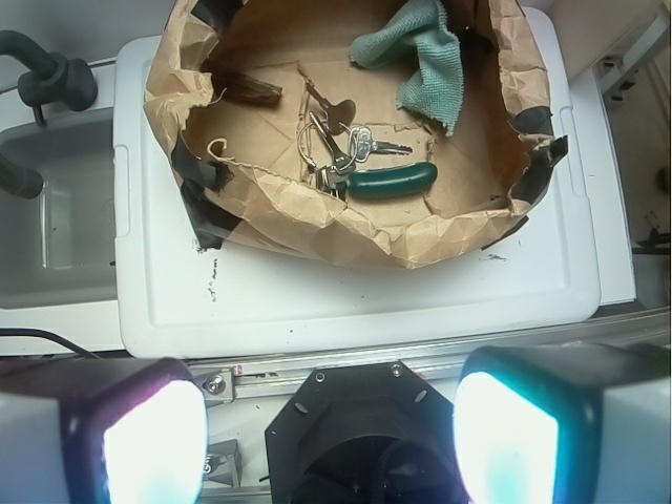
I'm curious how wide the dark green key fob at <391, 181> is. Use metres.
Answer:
Roughly 0.024 m.
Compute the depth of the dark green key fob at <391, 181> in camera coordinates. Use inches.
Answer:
11.0 in.
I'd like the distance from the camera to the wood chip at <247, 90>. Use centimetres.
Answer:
Somewhere near 28.6 cm.
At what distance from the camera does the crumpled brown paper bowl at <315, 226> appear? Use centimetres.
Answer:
The camera is 18.3 cm from the crumpled brown paper bowl at <315, 226>.
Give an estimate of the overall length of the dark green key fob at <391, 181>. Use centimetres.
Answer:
It measures roughly 7.2 cm.
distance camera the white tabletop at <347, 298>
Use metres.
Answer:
I'd estimate 0.293 m.
